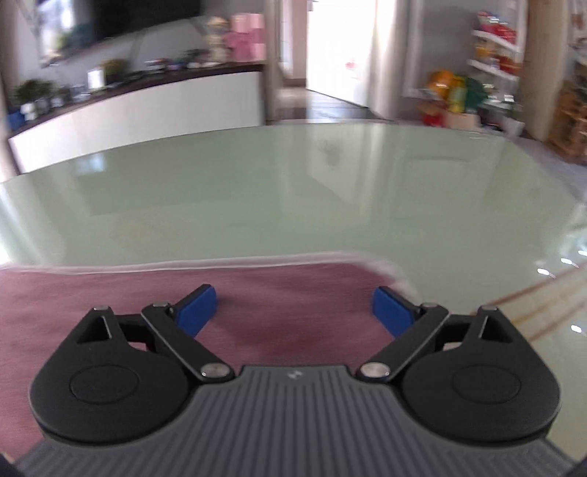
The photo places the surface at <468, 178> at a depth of 28.6 cm.
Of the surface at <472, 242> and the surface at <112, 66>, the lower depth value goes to the surface at <472, 242>.
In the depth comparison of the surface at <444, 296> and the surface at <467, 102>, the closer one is the surface at <444, 296>.
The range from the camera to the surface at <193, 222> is 22.2 cm.
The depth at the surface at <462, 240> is 20.7 cm.
